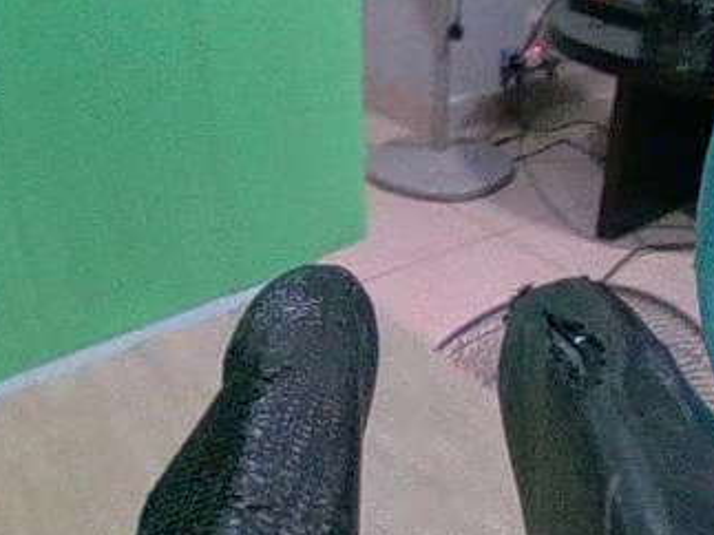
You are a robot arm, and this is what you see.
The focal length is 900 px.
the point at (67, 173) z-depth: 38.3 centimeters
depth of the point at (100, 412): 40.0 centimeters
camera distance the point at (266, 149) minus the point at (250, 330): 35.3 centimeters
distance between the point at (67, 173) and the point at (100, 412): 10.5 centimeters
